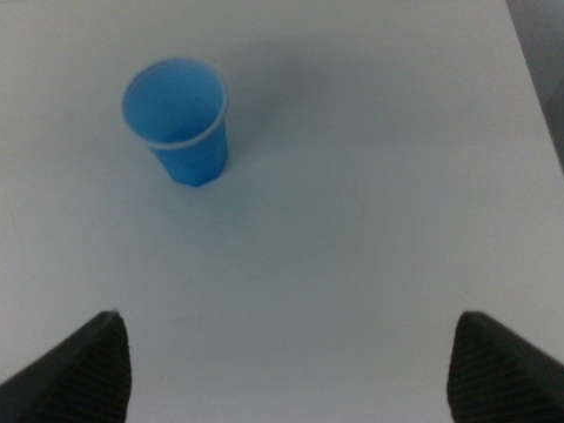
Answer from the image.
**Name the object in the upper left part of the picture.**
A blue cup

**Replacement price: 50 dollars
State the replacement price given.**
The replacement price is 50 dollars.

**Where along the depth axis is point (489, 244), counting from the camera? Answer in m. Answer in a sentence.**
The picture puts point (489, 244) at a depth of 0.377 m.

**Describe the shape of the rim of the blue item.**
The rim of the blue item is round.

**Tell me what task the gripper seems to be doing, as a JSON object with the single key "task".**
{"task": "possibly reaching for the blue cup"}

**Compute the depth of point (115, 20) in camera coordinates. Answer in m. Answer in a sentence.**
Point (115, 20) appears at a camera distance of 0.497 m.

